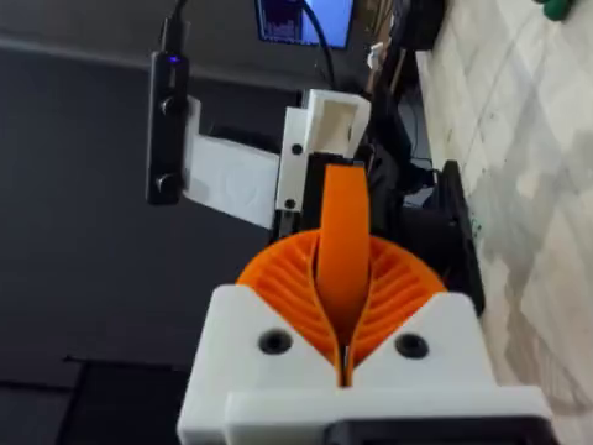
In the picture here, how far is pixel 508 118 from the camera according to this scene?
1.313ft

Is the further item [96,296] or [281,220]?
[96,296]

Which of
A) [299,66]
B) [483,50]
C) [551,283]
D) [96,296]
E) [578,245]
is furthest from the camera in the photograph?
[299,66]

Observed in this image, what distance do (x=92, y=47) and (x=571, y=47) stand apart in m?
3.660

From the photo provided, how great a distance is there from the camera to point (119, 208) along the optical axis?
9.010 feet

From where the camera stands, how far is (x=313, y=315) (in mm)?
128

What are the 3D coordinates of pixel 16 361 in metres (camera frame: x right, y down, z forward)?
(-1.338, 0.668, 2.279)

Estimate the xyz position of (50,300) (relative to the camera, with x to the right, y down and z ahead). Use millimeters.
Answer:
(-1270, 406, 2443)

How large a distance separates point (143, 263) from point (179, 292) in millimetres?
273

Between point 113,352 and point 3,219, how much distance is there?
1070mm

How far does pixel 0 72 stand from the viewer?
129.04 inches

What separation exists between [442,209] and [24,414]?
7.668 ft

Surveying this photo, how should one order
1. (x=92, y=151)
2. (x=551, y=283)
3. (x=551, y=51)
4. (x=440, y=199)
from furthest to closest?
(x=92, y=151), (x=440, y=199), (x=551, y=51), (x=551, y=283)

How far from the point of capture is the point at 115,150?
9.724 feet

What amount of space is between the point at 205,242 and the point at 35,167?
1.183 meters

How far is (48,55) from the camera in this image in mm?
3388

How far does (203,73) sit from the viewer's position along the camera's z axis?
3473 millimetres

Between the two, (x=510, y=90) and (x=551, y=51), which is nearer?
(x=551, y=51)

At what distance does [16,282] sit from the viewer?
249.1 cm

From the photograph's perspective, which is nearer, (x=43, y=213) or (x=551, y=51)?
(x=551, y=51)

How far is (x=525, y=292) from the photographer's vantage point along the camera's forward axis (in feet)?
1.102

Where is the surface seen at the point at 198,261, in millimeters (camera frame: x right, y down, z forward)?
(-545, 218, 2582)

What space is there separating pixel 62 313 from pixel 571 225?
256.9 cm
